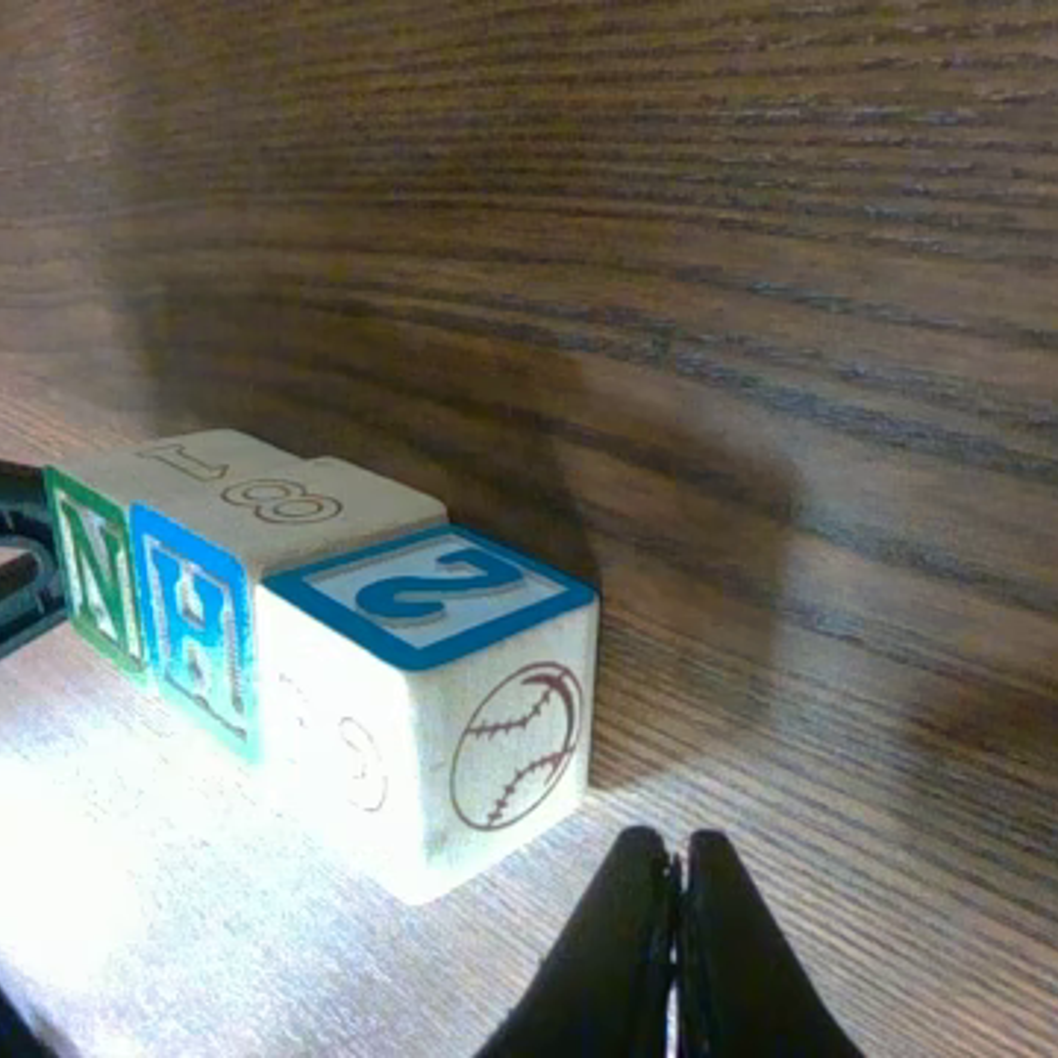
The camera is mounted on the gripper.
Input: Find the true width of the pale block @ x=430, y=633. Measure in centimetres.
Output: 3.9 centimetres
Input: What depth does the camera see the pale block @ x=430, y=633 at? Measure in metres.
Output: 0.103 metres
